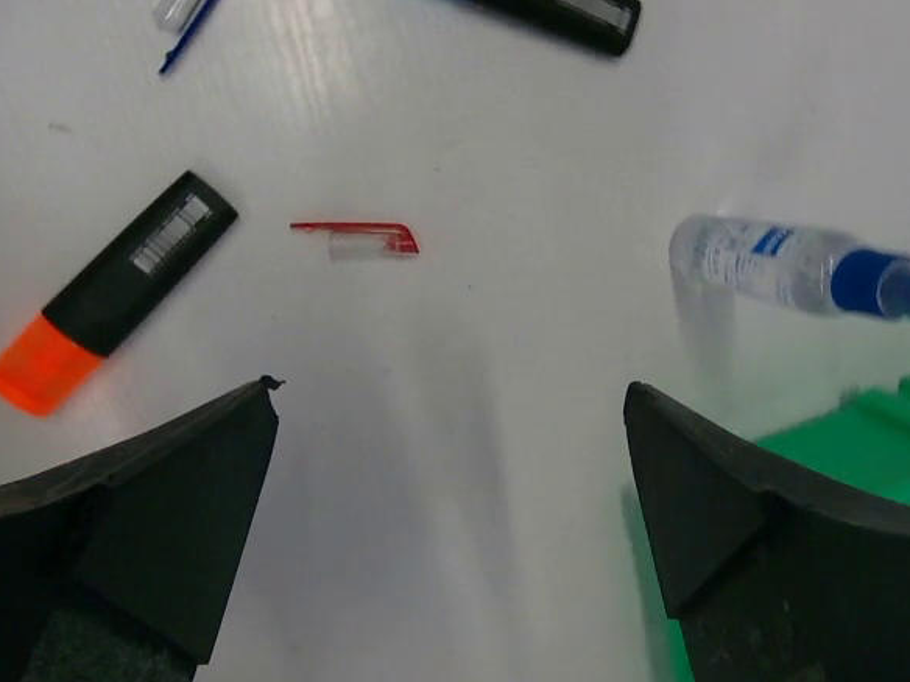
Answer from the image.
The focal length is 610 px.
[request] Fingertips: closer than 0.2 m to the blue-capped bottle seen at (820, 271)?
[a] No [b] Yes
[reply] b
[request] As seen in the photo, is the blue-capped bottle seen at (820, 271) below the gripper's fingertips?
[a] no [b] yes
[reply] a
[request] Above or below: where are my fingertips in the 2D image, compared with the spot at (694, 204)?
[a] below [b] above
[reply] a
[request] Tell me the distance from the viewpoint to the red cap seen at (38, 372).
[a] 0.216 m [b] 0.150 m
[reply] a
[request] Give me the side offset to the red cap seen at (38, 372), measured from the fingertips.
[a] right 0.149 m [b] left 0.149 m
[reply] b
